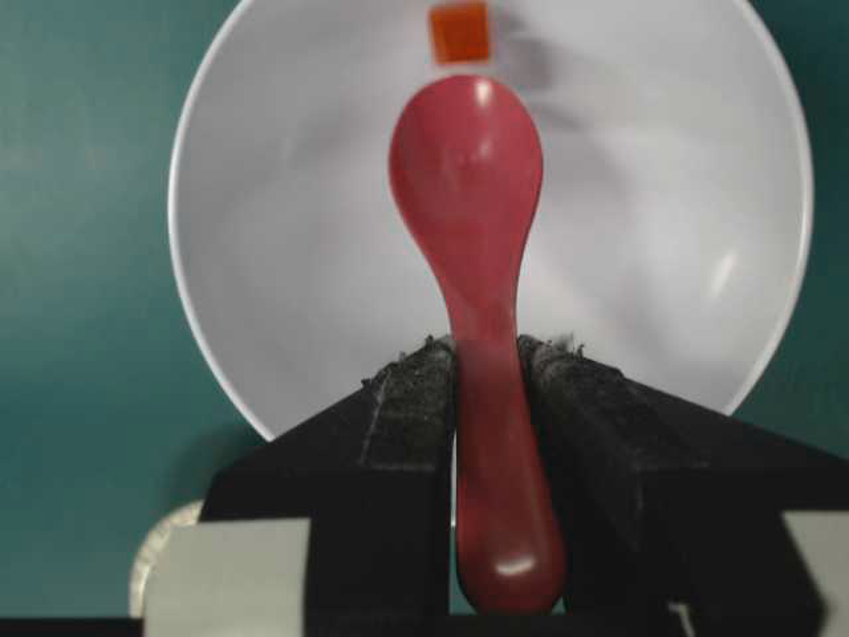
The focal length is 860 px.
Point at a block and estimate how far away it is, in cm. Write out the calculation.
Pixel: (460, 32)
Edge pixels: (430, 32), (488, 32)
Apparent size = 488 - 430 = 58 px
Physical size ≈ 1.7 cm
Depth = focal length × physical size / apparent size = 860 × 1.7 / 58 = 25.2 cm
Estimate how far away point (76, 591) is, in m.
0.306
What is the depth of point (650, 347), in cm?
24.0
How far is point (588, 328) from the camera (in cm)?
25.9
